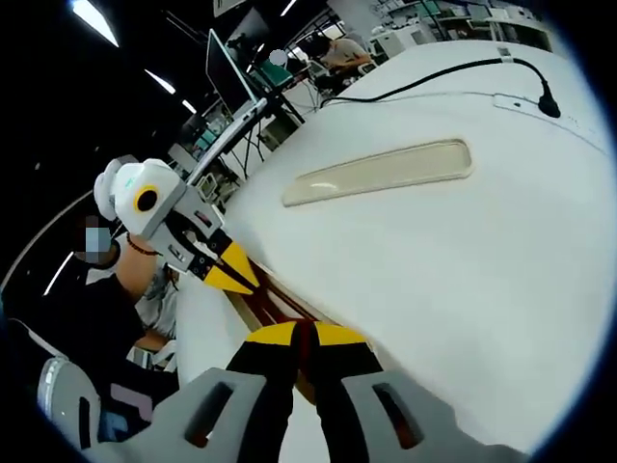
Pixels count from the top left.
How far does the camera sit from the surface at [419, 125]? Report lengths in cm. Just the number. 19.6
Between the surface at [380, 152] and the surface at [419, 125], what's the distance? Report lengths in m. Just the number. 0.068
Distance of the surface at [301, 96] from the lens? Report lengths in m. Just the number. 1.568
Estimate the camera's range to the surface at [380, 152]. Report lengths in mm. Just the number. 212
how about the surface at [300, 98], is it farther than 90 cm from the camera Yep.
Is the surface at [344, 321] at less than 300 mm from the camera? Yep.
